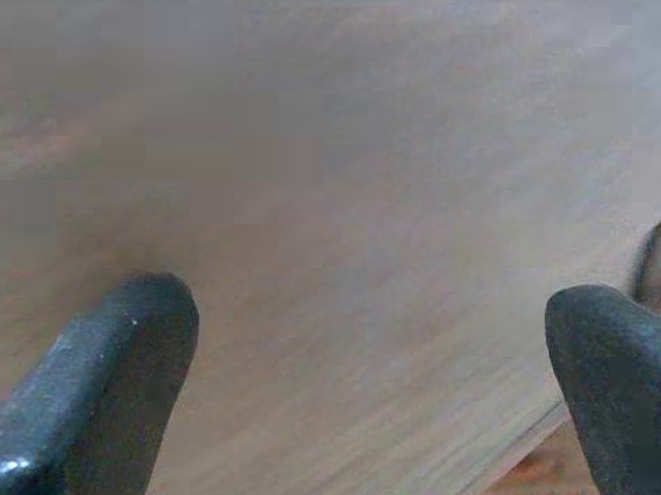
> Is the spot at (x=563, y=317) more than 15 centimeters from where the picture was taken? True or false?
False
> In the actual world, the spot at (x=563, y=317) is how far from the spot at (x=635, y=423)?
Just about 2.4 centimeters.
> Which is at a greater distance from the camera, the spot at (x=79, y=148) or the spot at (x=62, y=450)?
the spot at (x=79, y=148)
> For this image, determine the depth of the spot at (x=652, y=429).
6.8 centimeters.
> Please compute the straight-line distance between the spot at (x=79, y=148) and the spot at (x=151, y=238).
About 1.9 centimeters, straight-line.
